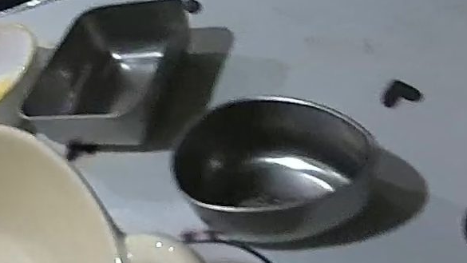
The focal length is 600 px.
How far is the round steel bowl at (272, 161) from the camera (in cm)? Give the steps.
Physical size ≈ 8.7 cm
Edges: (254, 243), (290, 98)
Size in the image = √((290 - 254)² + (243 - 98)²) = 149 px
Depth = focal length · physical size / size in the image = 600 · 8.7 / 149 = 35.0 cm
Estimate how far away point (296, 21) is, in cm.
45.8
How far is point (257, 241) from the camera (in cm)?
32.7
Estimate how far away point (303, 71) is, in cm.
41.9
